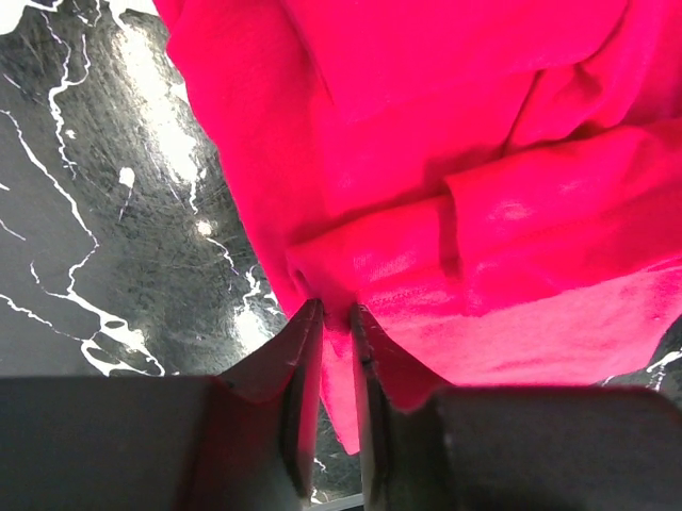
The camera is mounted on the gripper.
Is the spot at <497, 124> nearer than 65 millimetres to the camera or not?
No.
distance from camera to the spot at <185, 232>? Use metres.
The depth is 0.146 metres.
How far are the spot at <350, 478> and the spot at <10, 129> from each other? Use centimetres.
About 13.1 centimetres, straight-line.
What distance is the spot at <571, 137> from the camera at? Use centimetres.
Roughly 13.5 centimetres.
